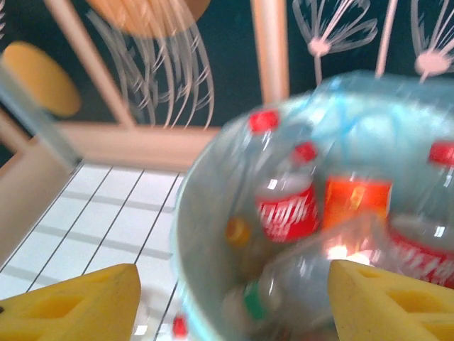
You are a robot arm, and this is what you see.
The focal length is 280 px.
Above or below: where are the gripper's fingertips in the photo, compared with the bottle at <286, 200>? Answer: below
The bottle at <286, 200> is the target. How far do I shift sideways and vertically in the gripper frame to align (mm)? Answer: 54 millimetres right, 70 millimetres down
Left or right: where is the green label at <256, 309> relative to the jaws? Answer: right
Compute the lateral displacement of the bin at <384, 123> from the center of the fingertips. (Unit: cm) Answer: 15.2 centimetres right
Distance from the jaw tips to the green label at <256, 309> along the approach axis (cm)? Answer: 9.3 centimetres
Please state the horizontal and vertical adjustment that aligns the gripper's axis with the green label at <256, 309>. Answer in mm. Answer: 23 millimetres right, 136 millimetres down
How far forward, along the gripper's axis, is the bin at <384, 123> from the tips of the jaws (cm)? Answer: 19.9 centimetres
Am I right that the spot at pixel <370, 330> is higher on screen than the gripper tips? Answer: no
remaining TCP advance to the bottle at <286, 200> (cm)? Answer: 15.9 centimetres
